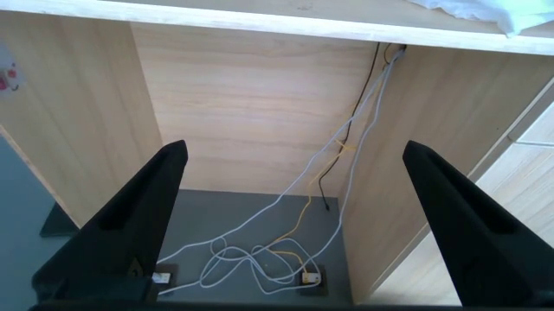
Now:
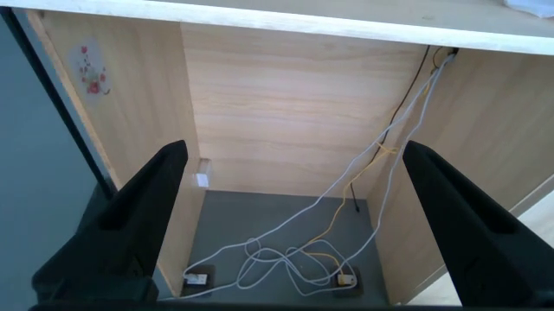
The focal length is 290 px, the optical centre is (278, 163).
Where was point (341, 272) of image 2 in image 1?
[304, 270]
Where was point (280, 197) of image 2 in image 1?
[250, 195]
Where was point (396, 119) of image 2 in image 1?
[356, 116]
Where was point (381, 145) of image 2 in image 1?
[340, 142]
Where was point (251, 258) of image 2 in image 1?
[216, 257]
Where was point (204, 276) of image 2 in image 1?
[167, 274]
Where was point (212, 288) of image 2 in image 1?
[174, 286]
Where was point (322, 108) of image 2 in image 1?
[281, 106]
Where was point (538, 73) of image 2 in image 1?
[463, 68]
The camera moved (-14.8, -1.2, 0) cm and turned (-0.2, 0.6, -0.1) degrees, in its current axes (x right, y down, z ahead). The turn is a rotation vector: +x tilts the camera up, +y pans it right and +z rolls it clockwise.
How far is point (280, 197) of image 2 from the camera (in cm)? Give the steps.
In image 1: (250, 195)
Lens distortion: small
Without the rotation = (250, 195) rotated by (0.2, -0.6, 0.1) degrees = (247, 194)
Shift in x = 247 - 280 = -33 px
Pixels from centre = 247 - 278 = -31 px
Depth = (focal length × move right - pixels from centre × move ahead) / shift = (290 × (-14.8) - (-31) × 0) / (-33) = (-4292 - 0) / (-33) = -4292 / (-33) = 130.1 cm
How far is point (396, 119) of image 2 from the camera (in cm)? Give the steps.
In image 1: (356, 116)
Lens distortion: small
Without the rotation = (356, 116) rotated by (0.2, -0.6, 0.1) degrees = (353, 115)
Shift in x = 353 - 396 = -43 px
Pixels from centre = 353 - 278 = 75 px
Depth = (focal length × move right - pixels from centre × move ahead) / shift = (290 × (-14.8) - 75 × 0) / (-43) = (-4292 - 0) / (-43) = -4292 / (-43) = 99.8 cm
